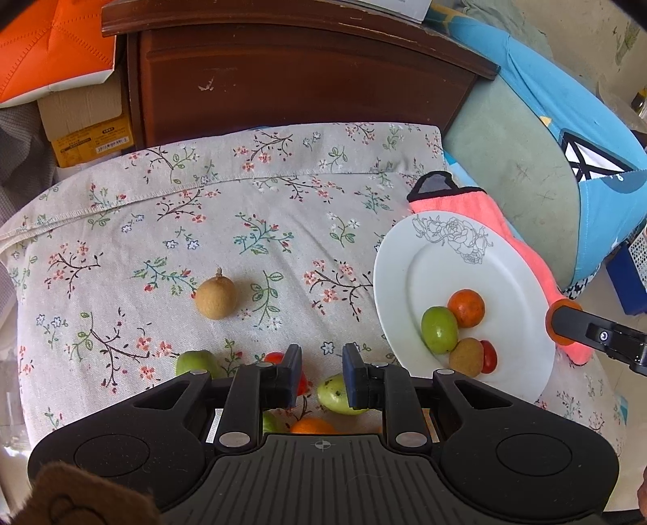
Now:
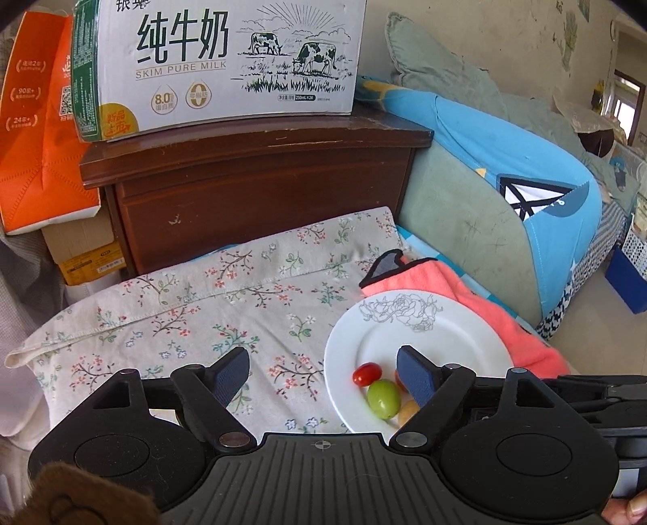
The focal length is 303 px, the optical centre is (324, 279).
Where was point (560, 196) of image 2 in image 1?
[621, 172]
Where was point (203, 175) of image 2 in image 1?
[254, 38]
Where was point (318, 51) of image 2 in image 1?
out of view
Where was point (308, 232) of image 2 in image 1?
[357, 128]
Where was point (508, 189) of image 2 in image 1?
[570, 146]
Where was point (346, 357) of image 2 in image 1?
[397, 273]
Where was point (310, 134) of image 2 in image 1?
[386, 24]
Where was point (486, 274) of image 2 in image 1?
[526, 223]
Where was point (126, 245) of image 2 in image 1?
[139, 112]
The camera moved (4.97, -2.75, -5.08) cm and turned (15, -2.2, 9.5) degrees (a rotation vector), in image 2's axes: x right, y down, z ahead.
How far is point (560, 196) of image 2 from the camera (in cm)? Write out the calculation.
Match in image 1: (621, 172)
Lens distortion: too large to triangulate
Depth by eye ≈ 28.2 cm
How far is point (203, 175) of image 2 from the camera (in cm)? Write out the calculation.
Match in image 1: (254, 38)
Lens distortion: too large to triangulate
Depth by eye ≈ 29.9 cm
